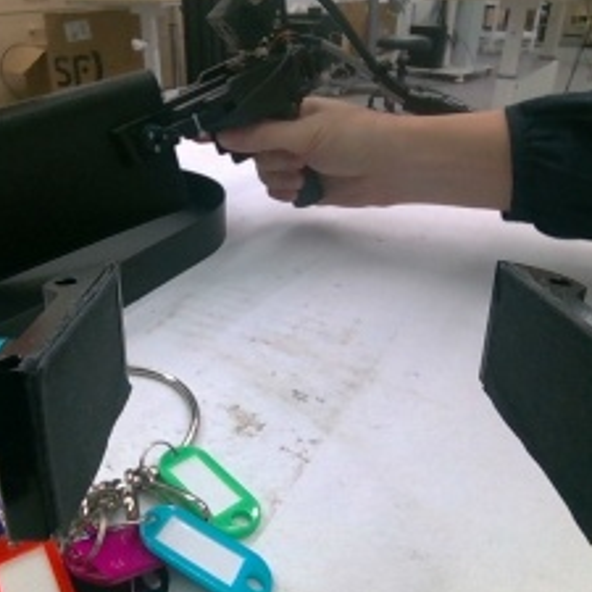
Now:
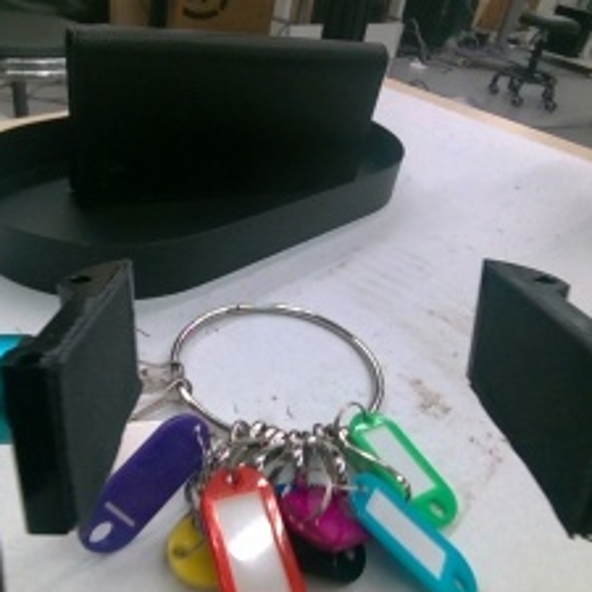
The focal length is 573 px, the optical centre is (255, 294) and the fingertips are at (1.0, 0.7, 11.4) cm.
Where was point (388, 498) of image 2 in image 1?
[184, 522]
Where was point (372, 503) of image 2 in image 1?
[166, 530]
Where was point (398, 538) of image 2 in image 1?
[189, 556]
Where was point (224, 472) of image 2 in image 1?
[6, 539]
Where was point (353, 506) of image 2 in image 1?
[143, 538]
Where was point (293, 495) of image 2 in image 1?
[79, 543]
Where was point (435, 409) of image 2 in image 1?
[250, 428]
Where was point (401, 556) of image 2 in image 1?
[191, 573]
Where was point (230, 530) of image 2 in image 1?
[12, 591]
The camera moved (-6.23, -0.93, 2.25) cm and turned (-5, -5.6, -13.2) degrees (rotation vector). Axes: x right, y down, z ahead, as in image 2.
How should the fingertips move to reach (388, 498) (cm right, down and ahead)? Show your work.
In image 1: (184, 522)
Lens distortion: small
With the camera's turn undone = (184, 522) rotated by (5, 5.6, 13.2) degrees = (199, 449)
Parallax in x = 199 - 388 = -189 px
Pixels from centre = 199 - 255 = -56 px
Depth = (focal length * move right - pixels from centre * move ahead) / parallax = (573 * (-6.23) - (-56) * 2.25) / (-189) = (-3569.79 - (-126)) / (-189) = -3443.79 / (-189) = 18.2 cm
Right of the camera = (x - centre x) * depth / focal length = (388 - 255) * 18.2 / 573 = 4.2 cm
Down from the camera = (y - centre y) * depth / focal length = (498 - 294) * 18.2 / 573 = 6.5 cm
Offset = (right, down, depth) - fingertips = (4.2, 6.5, 18.2) - (1.0, 0.7, 11.4) = (3.2, 5.8, 6.8) cm
Would the fingertips close on that exact spot? no
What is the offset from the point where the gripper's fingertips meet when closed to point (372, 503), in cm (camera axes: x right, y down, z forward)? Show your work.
In image 1: (166, 530)
Lens distortion: small
With the camera's turn undone = (166, 530) rotated by (5, 5.6, 13.2) degrees = (180, 452)
Parallax in x = 180 - 372 = -192 px
Pixels from centre = 180 - 255 = -75 px
Depth = (focal length * move right - pixels from centre * move ahead) / parallax = (573 * (-6.23) - (-75) * 2.25) / (-192) = (-3569.79 - (-168.75)) / (-192) = -3401.04 / (-192) = 17.7 cm
Right of the camera = (x - centre x) * depth / focal length = (372 - 255) * 17.7 / 573 = 3.6 cm
Down from the camera = (y - centre y) * depth / focal length = (503 - 294) * 17.7 / 573 = 6.5 cm
Offset = (right, down, depth) - fingertips = (3.6, 6.5, 17.7) - (1.0, 0.7, 11.4) = (2.6, 5.8, 6.3) cm
Would the fingertips close on that exact spot? no
